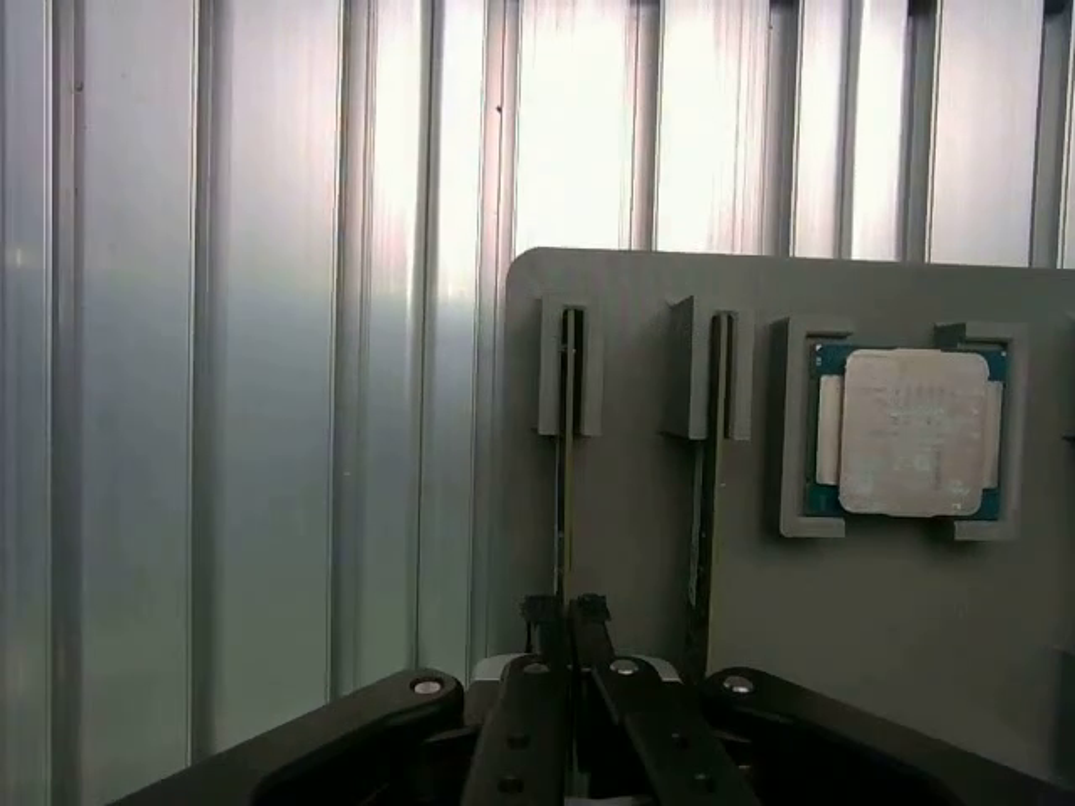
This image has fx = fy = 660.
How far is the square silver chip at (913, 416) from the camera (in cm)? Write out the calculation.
True size ≈ 4.3 cm
Edge pixels: (909, 516), (916, 350)
Apparent size = √((916 - 909)² + (516 - 350)²) = 166 px
Distance = focal length · true size / apparent size = 660 · 4.3 / 166 = 17.1 cm
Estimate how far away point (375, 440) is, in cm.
18.8
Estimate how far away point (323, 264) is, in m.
0.19
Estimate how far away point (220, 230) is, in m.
0.18
